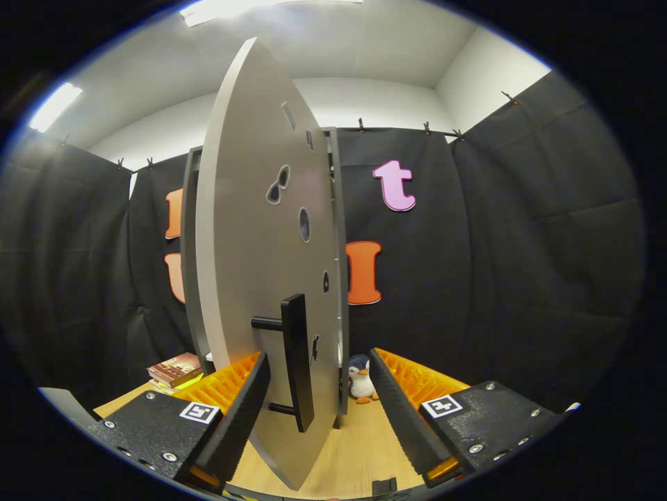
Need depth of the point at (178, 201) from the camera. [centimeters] 97.8 cm
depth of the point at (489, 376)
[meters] 0.867 m
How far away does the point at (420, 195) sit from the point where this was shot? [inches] 44.3 in
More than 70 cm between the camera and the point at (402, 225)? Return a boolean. true
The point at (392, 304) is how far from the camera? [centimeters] 110.7 cm
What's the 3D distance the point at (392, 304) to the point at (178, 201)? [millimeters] 1284 mm
